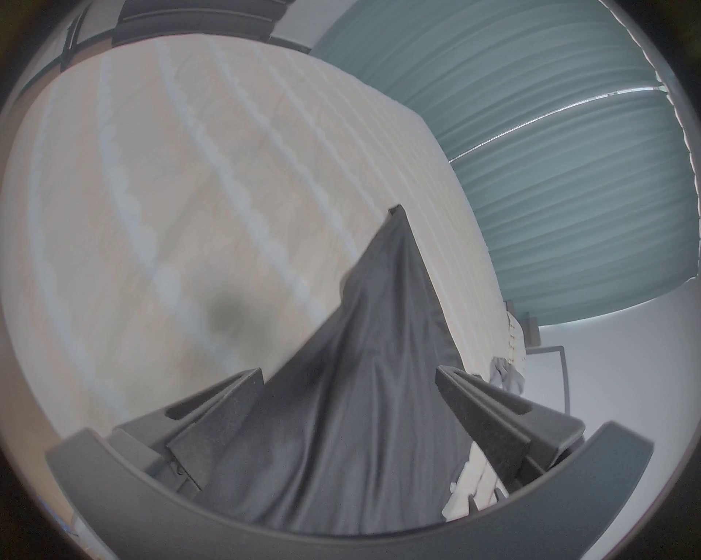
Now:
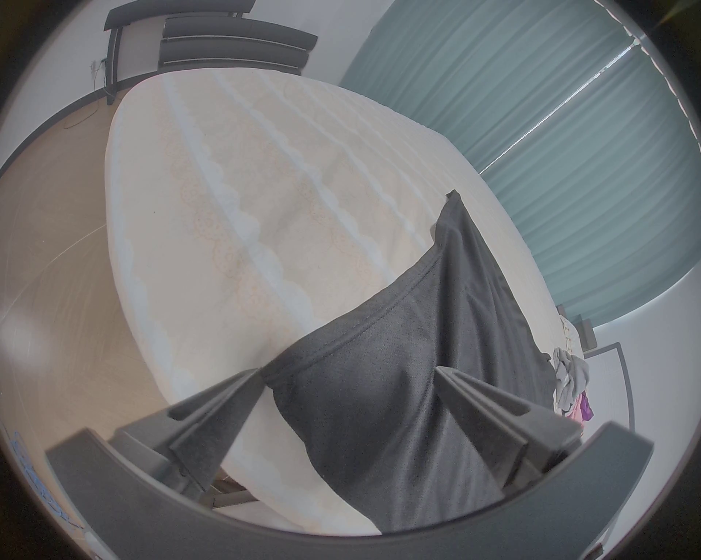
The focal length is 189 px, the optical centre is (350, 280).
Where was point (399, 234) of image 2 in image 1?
[278, 312]
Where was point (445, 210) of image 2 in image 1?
[378, 238]
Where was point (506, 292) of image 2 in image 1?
[438, 328]
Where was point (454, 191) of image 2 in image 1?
[399, 207]
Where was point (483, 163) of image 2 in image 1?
[458, 149]
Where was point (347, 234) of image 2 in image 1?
[196, 337]
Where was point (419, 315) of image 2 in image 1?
[290, 417]
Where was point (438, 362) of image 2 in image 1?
[310, 456]
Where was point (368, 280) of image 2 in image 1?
hidden
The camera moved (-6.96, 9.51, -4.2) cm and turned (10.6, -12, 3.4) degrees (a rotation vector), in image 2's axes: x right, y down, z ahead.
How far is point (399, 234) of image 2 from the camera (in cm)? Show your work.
Same point in image 1: (278, 312)
Lens distortion: small
With the camera's turn undone = (278, 312) rotated by (-10.6, 12, -3.4) degrees = (321, 350)
Parallax in y = 350 - 234 = 116 px
Pixels from centre = 350 - 280 = 70 px
Depth = (focal length * move down - pixels from centre * move ahead) / parallax = (189 * 9.51 - 70 * (-4.2)) / 116 = (1797.39 - (-294)) / 116 = 2091.39 / 116 = 18.0 cm
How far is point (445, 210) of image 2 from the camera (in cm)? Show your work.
Same point in image 1: (378, 238)
Lens distortion: too large to triangulate
Depth: about 26.0 cm
